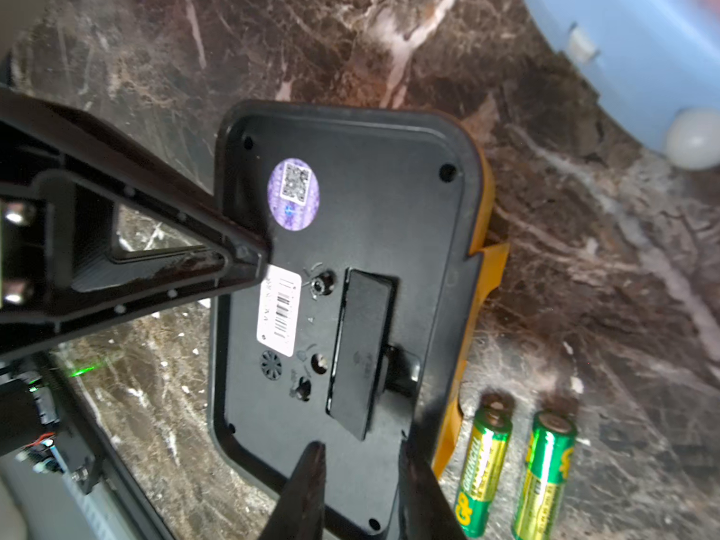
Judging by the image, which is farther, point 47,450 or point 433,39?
point 47,450

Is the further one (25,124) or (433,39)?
(433,39)

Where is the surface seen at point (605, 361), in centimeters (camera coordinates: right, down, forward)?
(8.4, 2.9, 10.9)

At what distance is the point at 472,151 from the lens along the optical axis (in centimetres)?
8.0

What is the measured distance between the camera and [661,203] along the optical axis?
0.096 metres

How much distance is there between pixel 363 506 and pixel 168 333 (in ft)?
0.591

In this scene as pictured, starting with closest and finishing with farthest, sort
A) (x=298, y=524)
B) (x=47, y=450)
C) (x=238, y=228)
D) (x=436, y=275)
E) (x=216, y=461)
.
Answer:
(x=298, y=524), (x=436, y=275), (x=238, y=228), (x=216, y=461), (x=47, y=450)

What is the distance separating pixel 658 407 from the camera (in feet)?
0.341

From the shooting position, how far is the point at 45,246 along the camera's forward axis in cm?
9.0

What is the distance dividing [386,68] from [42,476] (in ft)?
1.962

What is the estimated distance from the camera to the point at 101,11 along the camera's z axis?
0.206 m

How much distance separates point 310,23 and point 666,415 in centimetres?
19.2

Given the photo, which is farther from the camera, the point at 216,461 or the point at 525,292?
the point at 216,461

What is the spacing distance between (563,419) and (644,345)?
35 millimetres

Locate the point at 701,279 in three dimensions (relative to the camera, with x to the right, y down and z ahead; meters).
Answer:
(0.101, 0.003, 0.095)

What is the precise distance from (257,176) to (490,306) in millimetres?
100

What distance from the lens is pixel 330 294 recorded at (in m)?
0.113

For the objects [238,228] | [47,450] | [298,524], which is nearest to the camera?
[298,524]

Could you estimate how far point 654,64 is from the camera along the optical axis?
0.201 feet

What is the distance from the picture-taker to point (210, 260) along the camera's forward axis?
117 millimetres

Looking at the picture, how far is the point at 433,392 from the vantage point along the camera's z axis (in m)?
0.092

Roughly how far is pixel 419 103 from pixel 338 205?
5.4cm

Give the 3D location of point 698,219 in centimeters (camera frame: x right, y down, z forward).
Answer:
(9.8, -1.4, 9.3)
